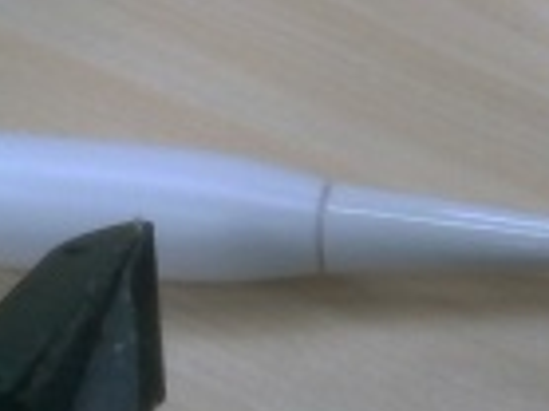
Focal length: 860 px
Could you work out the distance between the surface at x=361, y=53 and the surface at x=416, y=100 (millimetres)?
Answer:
18 mm
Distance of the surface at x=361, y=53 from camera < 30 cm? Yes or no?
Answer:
Yes
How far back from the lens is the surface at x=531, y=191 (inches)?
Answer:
6.5 in
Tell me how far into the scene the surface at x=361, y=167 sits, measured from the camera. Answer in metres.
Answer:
0.174 m
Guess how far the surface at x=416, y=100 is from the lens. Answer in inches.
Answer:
7.1 in
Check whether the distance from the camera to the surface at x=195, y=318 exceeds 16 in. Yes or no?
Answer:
No
